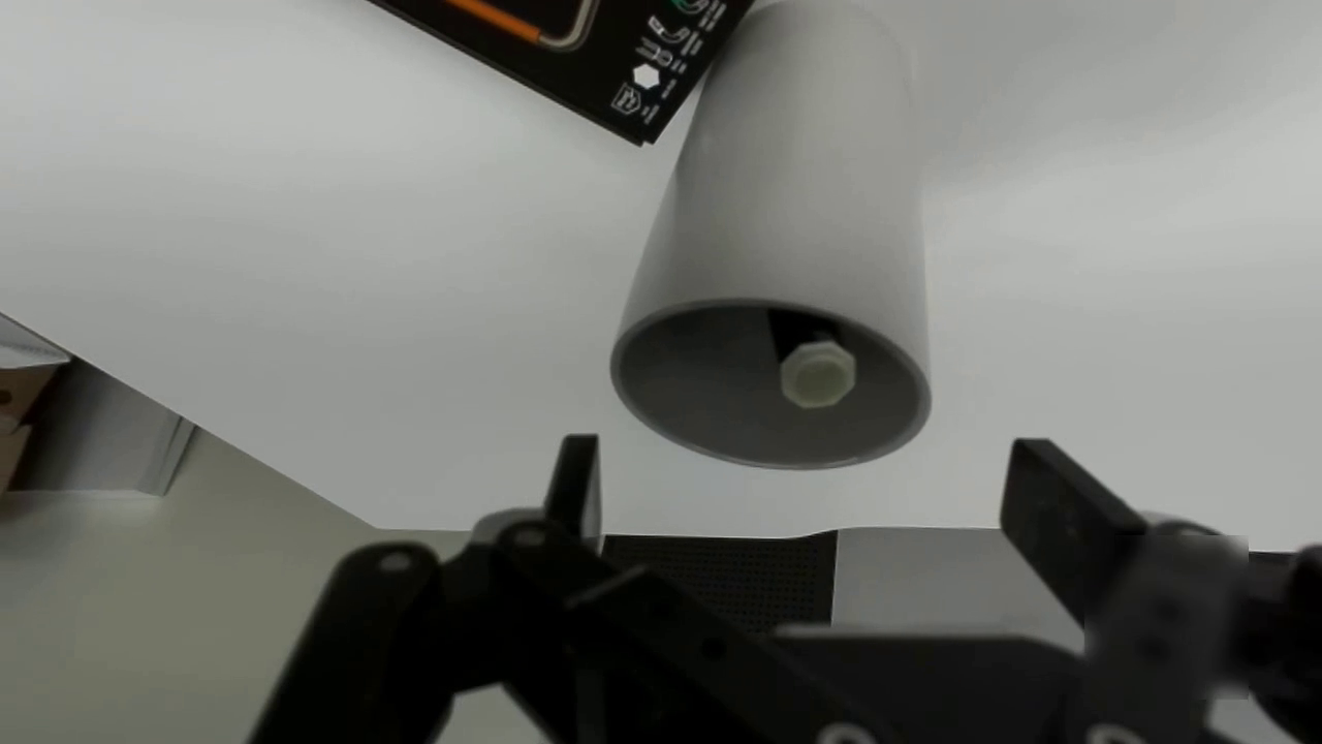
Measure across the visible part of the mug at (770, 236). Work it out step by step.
Physical span ~ 7.2 cm
Endpoints: (647, 241), (922, 230)
Apparent span = sqrt((922 - 647)**2 + (241 - 230)**2) = 275 px
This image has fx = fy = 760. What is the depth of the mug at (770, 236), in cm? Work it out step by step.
Depth = focal length * physical span / apparent span = 760 * 7.2 / 275 = 19.9 cm
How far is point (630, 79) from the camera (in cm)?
23.6
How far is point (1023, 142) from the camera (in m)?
0.267
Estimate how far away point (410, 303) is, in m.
0.430
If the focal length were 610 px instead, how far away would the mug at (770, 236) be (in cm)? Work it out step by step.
Depth = focal length * physical span / apparent span = 610 * 7.2 / 275 = 16.0 cm
